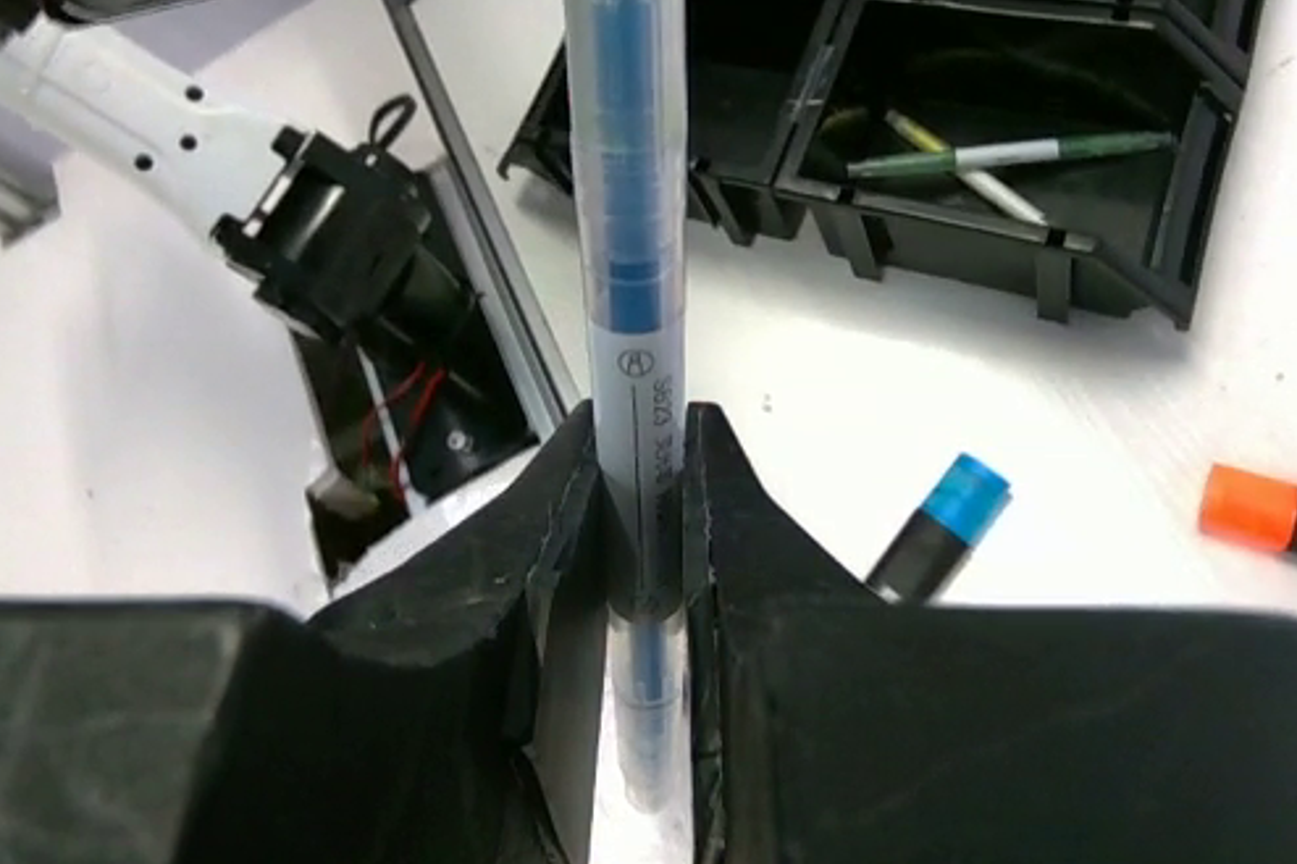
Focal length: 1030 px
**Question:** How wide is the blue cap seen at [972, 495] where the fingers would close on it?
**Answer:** 2.9 cm

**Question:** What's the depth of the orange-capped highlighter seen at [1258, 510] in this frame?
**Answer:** 39.9 cm

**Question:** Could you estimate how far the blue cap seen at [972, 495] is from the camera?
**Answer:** 43.6 cm

